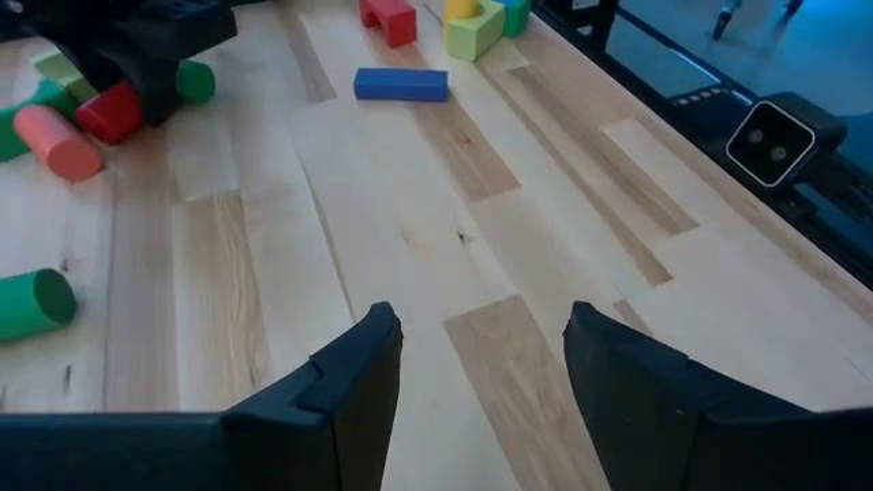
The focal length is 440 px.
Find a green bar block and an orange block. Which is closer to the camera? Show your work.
Green bar block: pixel (37, 300), depth: about 21.2 cm
Orange block: pixel (49, 135), depth: about 28.5 cm
Depths: 21.2 < 28.5
Closer to the camera: green bar block
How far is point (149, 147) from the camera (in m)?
0.320
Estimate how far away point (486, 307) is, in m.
0.238
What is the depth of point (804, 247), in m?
0.264
